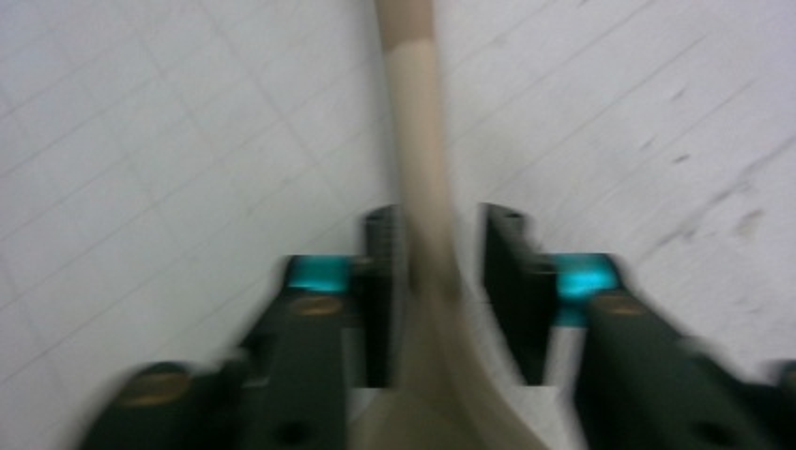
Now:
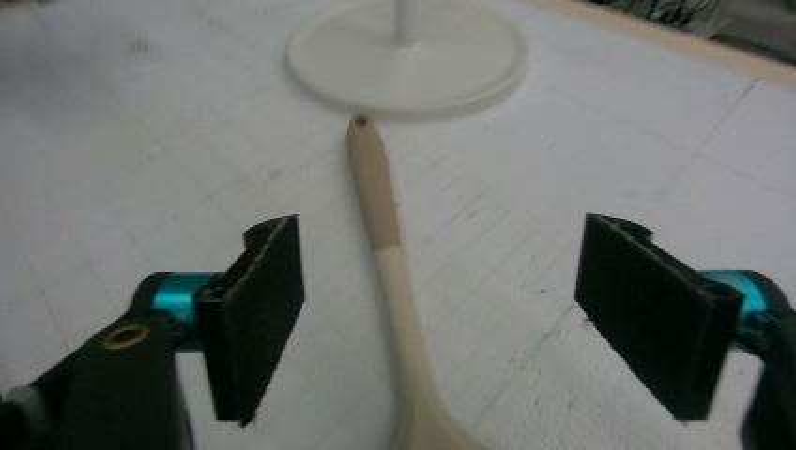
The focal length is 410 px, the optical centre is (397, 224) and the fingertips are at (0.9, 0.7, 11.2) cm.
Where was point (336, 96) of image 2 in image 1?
out of view
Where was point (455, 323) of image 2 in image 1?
[517, 194]
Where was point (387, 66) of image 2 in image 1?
out of view
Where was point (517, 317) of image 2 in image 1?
[625, 199]
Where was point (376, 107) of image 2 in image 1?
out of view
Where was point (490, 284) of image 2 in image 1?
[593, 133]
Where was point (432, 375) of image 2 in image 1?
[459, 275]
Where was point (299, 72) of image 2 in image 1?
out of view
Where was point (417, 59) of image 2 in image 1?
out of view
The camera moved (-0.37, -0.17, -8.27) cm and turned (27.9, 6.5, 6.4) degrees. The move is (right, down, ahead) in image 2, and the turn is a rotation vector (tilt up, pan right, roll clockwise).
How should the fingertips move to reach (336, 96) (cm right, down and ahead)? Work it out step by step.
Match in image 1: out of view, so can't triangulate
Estimated depth: about 30.0 cm
Right of the camera = (x - centre x) * depth / focal length = (336 - 397) * 30.0 / 410 = -4.5 cm
Down from the camera = (y - centre y) * depth / focal length = (96 - 224) * 30.0 / 410 = -9.4 cm
Offset = (right, down, depth) - fingertips = (-4.5, -9.4, 30.0) - (0.9, 0.7, 11.2) = (-5.4, -10.1, 18.8) cm
If I closed now, would that point be between the fingertips? no
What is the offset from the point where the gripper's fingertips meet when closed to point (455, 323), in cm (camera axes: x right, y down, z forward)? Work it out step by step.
Match in image 1: (517, 194)
Lens distortion: small
With the camera's turn undone = (517, 194) rotated by (-27.9, -6.5, -6.4) degrees = (482, 390)
Disparity in y = 390 - 323 = 67 px
Pixels from centre = 390 - 224 = 166 px
Depth = (focal length * move down - pixels from centre * move ahead) / disparity = (410 * (-0.17) - 166 * (-8.27)) / 67 = (-69.7 - (-1372.82)) / 67 = 1303.12 / 67 = 19.4 cm
Right of the camera = (x - centre x) * depth / focal length = (455 - 397) * 19.4 / 410 = 2.7 cm
Down from the camera = (y - centre y) * depth / focal length = (323 - 224) * 19.4 / 410 = 4.7 cm
Offset = (right, down, depth) - fingertips = (2.7, 4.7, 19.4) - (0.9, 0.7, 11.2) = (1.8, 4.0, 8.2) cm
If I closed now, would that point be between the fingertips? no
